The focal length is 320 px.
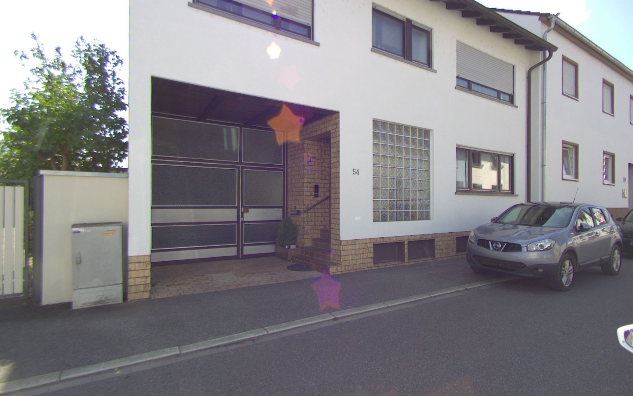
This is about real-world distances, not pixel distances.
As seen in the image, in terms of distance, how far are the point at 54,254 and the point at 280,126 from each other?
5672 mm

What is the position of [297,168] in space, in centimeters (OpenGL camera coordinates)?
(-55, 79, -826)

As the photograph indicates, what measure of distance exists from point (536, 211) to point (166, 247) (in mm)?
8705

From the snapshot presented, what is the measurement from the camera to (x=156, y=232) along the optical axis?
7222 millimetres

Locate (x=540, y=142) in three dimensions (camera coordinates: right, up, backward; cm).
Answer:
(740, 187, -1084)

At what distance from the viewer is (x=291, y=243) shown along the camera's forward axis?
816cm

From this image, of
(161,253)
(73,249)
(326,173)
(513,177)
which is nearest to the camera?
(73,249)

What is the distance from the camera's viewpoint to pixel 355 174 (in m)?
7.08

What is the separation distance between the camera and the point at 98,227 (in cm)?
458

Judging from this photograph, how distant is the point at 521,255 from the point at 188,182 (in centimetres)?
707

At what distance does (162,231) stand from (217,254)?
217cm

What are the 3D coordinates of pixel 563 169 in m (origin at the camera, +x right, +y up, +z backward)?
(9.63, 1.15, -12.77)

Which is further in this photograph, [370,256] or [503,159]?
[503,159]

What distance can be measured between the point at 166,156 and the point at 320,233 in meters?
4.04

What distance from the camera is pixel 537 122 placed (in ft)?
35.9

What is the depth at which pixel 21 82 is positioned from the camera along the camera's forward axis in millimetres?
4819

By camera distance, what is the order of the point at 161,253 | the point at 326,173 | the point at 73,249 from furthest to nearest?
the point at 326,173, the point at 161,253, the point at 73,249

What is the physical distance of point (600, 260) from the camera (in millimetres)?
7345

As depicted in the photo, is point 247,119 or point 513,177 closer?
point 247,119

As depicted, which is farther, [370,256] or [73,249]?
[370,256]

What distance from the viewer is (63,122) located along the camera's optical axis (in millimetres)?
5015

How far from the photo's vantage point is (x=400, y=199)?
7.99 meters

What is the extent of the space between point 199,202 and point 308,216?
8.69ft
